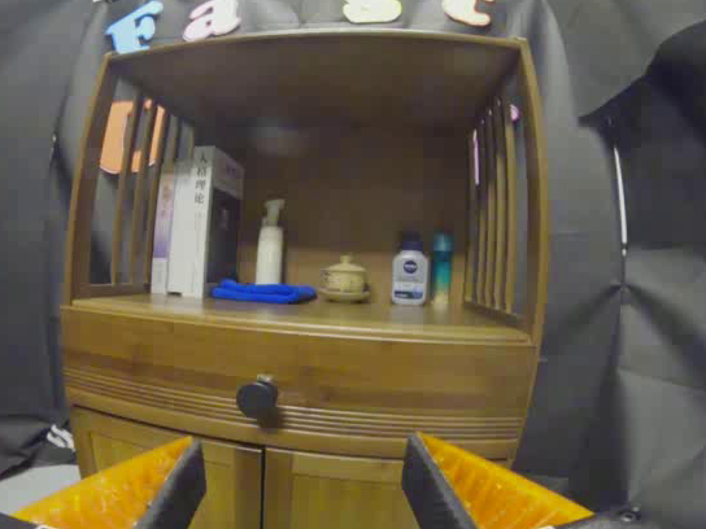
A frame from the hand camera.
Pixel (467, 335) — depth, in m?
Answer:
Pixel (467, 335) sits about 0.408 m away.
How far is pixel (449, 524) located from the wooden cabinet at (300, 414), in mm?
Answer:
Best guess: 335 mm.
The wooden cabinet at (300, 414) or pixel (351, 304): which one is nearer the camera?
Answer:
The wooden cabinet at (300, 414), I think.
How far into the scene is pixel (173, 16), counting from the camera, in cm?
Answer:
Close to 119.8 cm.
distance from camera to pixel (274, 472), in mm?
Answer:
It's about 396 mm away.
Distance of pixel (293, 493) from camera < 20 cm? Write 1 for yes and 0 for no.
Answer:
0
